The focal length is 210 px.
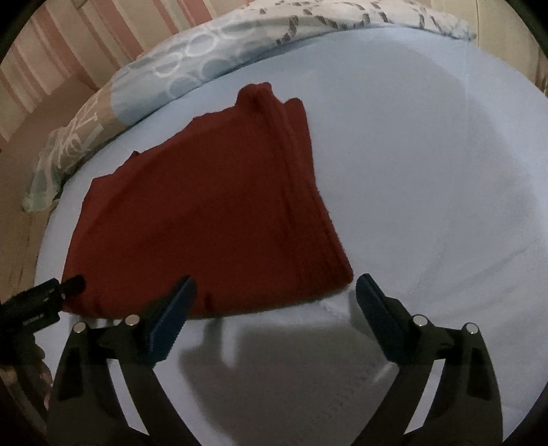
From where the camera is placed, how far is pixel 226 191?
6.93 inches

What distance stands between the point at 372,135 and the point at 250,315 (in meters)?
0.205

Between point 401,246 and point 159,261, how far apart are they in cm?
20.0

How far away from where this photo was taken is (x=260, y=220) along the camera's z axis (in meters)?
0.158

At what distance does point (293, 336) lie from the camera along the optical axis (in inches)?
5.07

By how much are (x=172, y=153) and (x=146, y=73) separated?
1.436 feet

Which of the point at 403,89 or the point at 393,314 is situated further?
the point at 403,89

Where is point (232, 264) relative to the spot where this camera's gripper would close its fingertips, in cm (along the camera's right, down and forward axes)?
(-3.2, -0.4, 2.1)

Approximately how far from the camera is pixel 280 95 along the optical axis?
27.9 centimetres

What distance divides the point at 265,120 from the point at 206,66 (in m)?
0.371

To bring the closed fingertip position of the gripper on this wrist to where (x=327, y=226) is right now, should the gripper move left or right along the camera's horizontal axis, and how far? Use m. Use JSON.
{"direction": "right", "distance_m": 0.035}

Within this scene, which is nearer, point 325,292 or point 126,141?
point 325,292

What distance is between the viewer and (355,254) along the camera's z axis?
0.467 feet

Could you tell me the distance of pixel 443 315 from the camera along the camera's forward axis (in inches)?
3.86

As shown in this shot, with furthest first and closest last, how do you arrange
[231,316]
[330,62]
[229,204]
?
[330,62], [229,204], [231,316]

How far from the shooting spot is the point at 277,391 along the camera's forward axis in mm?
110

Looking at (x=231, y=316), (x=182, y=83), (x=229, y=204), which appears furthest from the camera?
(x=182, y=83)

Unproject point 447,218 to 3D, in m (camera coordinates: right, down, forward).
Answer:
(0.140, -0.001, 0.128)

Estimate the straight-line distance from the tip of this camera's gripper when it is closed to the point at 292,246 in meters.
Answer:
0.026

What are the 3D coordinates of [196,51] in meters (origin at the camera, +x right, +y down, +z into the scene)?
(-0.194, -0.423, 0.378)

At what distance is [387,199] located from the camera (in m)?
0.153

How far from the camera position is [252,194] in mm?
168

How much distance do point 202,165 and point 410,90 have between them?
292 millimetres

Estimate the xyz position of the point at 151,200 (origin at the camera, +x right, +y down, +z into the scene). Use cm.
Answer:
(-13.7, -2.1, 20.6)

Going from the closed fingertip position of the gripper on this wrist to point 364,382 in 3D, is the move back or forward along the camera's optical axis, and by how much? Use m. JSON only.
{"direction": "back", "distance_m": 0.033}

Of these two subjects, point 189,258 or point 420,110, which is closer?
point 189,258

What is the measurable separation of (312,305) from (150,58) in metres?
0.701
